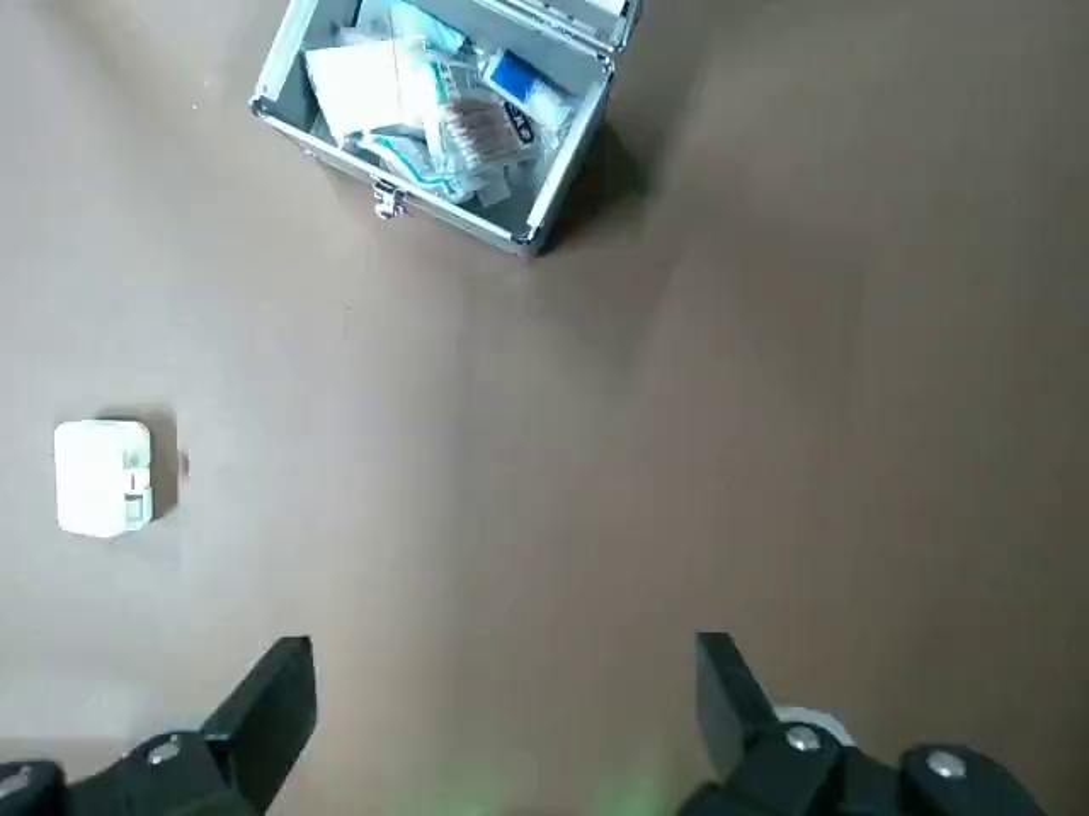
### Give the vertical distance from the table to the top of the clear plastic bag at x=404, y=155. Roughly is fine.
roughly 11 centimeters

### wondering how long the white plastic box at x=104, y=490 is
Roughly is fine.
roughly 12 centimeters

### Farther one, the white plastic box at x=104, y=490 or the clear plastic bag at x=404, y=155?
the white plastic box

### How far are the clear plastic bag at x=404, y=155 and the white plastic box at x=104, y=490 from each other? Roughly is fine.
roughly 44 centimeters

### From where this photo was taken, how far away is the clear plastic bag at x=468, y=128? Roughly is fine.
roughly 57 centimeters

